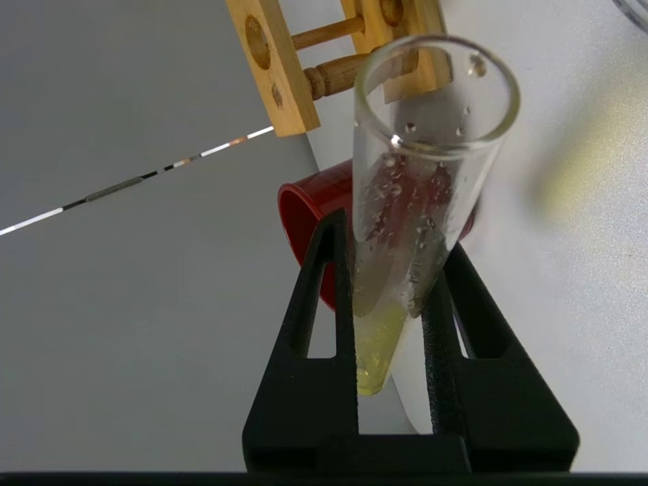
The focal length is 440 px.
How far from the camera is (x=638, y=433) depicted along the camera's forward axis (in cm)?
21.3

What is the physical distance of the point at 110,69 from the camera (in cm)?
35.5

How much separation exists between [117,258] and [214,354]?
129 mm

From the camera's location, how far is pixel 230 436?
1.486 feet

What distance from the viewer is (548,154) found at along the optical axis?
0.187m

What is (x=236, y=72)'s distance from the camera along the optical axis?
1.279 ft

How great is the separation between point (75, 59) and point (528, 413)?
15.62 inches

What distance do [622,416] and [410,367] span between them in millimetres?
247

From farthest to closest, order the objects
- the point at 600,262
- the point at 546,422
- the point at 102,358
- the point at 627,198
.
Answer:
the point at 102,358 > the point at 600,262 > the point at 627,198 > the point at 546,422

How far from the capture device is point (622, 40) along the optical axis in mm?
141

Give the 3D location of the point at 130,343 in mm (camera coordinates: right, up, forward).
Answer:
(-175, -91, 402)

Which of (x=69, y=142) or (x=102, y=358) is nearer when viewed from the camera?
(x=69, y=142)

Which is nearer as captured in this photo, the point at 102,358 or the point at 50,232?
the point at 50,232

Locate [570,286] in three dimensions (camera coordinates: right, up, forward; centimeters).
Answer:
(12.3, -2.2, 21.0)

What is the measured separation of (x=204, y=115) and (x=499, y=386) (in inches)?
14.50

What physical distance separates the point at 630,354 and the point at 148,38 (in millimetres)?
397

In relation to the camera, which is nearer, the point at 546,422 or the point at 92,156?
the point at 546,422

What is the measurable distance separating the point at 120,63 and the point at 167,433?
0.337m

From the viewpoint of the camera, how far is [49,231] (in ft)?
1.191

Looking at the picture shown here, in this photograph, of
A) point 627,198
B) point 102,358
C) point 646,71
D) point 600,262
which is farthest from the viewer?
point 102,358

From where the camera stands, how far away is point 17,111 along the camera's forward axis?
0.340 m

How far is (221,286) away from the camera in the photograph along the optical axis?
42.3cm

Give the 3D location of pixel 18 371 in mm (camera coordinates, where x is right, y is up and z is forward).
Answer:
(-255, -108, 374)
